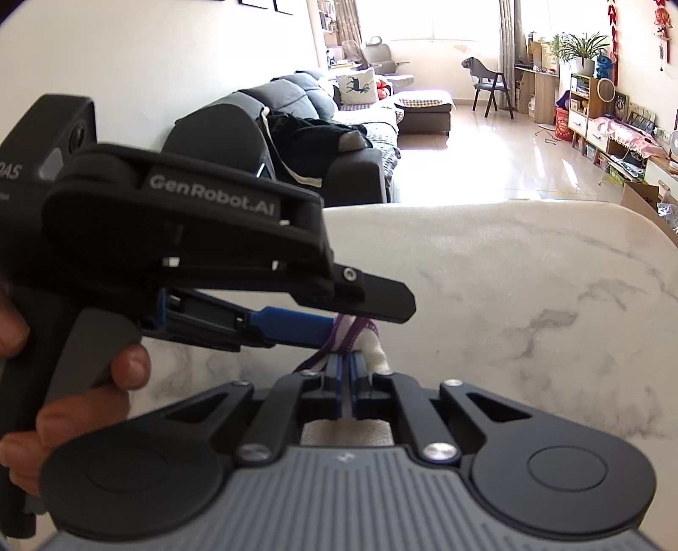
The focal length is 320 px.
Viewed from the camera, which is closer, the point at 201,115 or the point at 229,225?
the point at 229,225

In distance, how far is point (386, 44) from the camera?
3.442 meters

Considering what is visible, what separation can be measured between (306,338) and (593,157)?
10.219 ft

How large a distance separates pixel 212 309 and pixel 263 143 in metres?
0.821

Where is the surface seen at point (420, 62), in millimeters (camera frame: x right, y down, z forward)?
(987, -3108, 3552)

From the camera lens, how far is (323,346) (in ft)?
0.547

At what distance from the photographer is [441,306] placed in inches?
7.86

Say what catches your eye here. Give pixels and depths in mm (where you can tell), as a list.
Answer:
- towel (373, 347)
- marble bench (529, 263): 216 mm

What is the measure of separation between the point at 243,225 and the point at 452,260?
184mm

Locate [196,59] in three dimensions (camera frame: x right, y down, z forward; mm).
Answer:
(-720, -1065, 1080)

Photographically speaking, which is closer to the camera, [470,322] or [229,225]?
[229,225]

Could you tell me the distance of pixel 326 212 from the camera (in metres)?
0.312

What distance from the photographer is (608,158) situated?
1.787m

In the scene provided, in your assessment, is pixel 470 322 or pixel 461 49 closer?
pixel 470 322

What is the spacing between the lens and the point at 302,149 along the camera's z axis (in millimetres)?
992

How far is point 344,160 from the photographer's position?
0.970 meters

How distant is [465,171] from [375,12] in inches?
125.26

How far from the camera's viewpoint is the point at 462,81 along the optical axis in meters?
3.571
